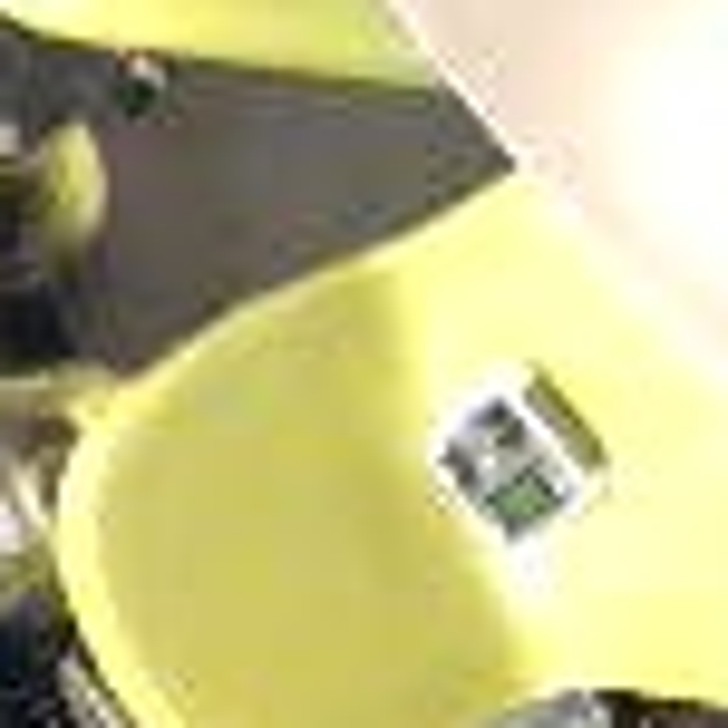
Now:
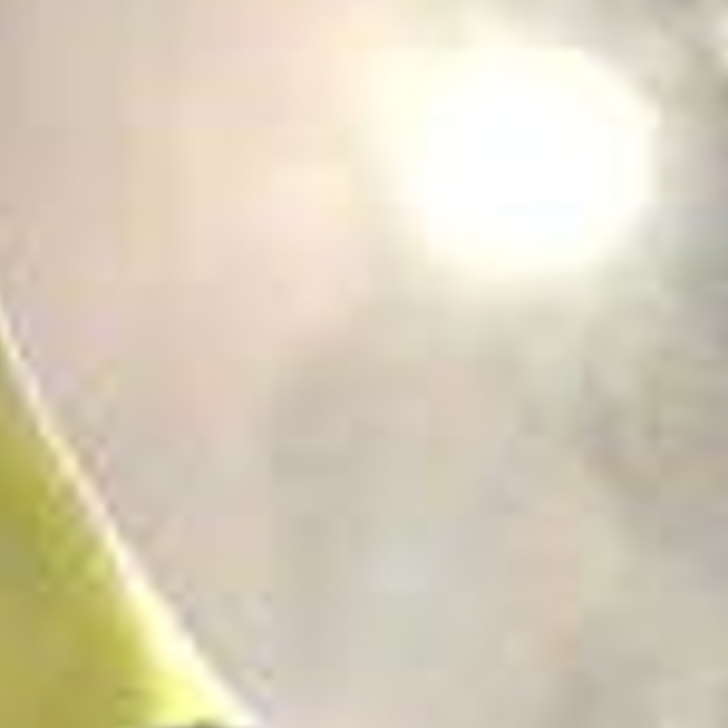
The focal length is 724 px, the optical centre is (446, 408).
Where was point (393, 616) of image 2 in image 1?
out of view
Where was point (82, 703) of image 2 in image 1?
[462, 675]
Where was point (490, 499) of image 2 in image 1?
out of view
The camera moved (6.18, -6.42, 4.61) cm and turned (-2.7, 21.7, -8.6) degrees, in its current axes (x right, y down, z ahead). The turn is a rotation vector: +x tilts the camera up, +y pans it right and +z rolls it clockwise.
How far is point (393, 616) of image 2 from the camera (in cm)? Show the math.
Same point in image 1: out of view, so can't triangulate
Depth ≈ 11.6 cm
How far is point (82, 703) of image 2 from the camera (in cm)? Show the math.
Same point in image 1: (462, 675)
Lens distortion: too large to triangulate
Depth ≈ 61.3 cm
